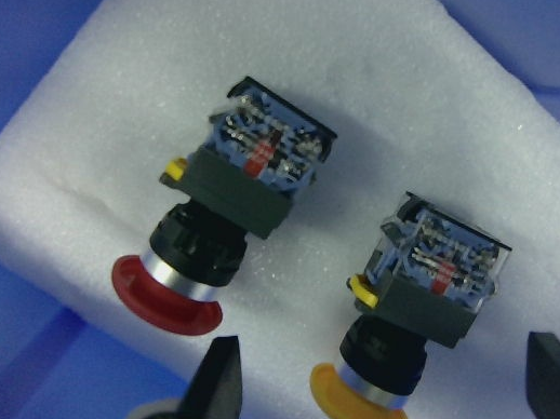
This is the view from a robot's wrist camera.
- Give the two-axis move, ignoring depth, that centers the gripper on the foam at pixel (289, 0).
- left 3.1 cm / up 11.4 cm
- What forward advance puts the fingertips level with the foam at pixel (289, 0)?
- approx. 2.5 cm
